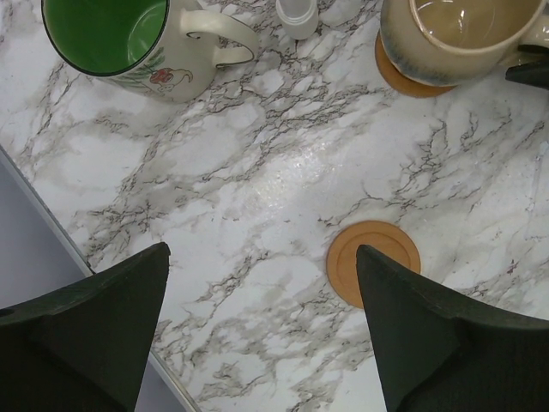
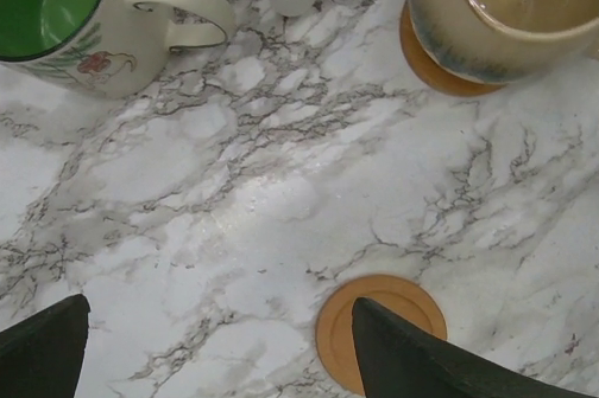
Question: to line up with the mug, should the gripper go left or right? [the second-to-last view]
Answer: Left.

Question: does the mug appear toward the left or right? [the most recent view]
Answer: Left.

